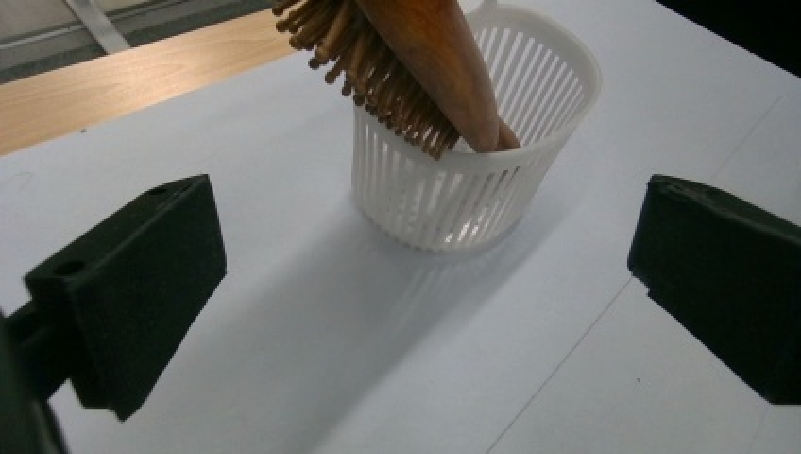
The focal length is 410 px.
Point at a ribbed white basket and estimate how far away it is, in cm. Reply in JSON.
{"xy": [446, 203], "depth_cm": 20.8}
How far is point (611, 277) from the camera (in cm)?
25.9
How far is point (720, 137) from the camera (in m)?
0.360
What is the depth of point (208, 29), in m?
0.374
